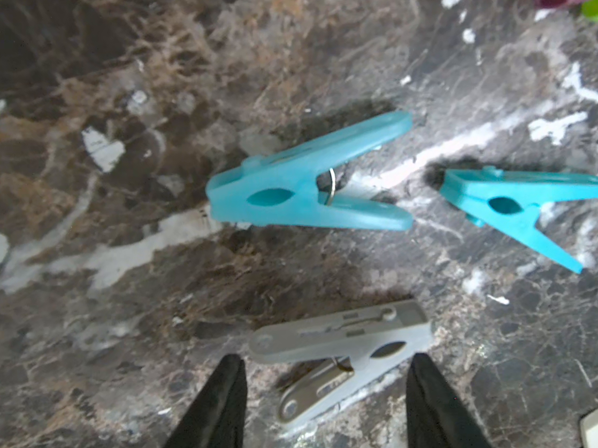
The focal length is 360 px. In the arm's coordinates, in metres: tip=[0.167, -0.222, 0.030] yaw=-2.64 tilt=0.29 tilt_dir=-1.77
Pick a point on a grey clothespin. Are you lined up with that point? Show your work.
Grey clothespin: pixel (340, 355)
Going straight down, the gripper lands at: (318, 348)
Gap right in the image ≈ 0.007 m
Gap up in the image ≈ -0.004 m
Image right, in the arm's axes = (cos(yaw), sin(yaw)) = (cos(-2.64), sin(-2.64)) = (-0.877, -0.481)
Image up, in the arm's axes = (-sin(yaw), cos(yaw)) = (0.481, -0.877)
Move = gap right · image right + gap up · image up = 0.007 · (-0.877, -0.481) + (-0.004) · (0.481, -0.877) = (-0.008, 0.000) m
New position = tip + move = (0.167, -0.222) + (-0.008, 0.000) = (0.159, -0.222) m
Length of the move = √((-0.008)² + 0.000²) = 0.008 m
Lined up (within 0.02 m)? 0.008 < 0.02, so yes
